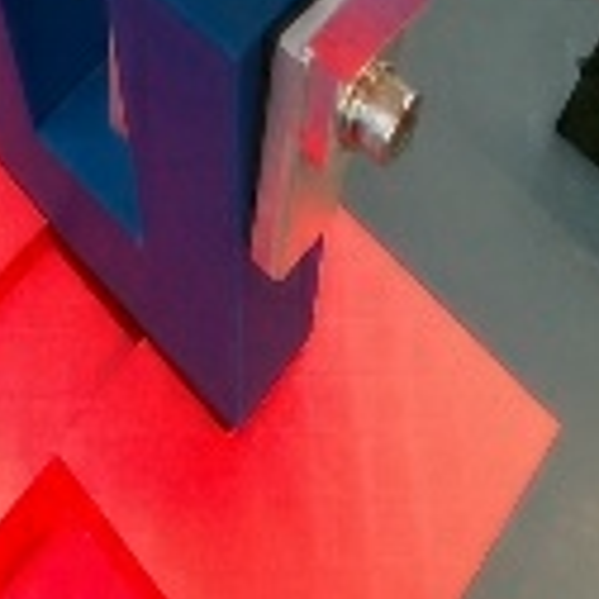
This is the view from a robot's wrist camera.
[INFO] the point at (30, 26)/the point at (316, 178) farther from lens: The point at (30, 26)
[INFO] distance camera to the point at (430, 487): 20.0 centimeters
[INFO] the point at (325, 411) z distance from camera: 20.3 centimeters
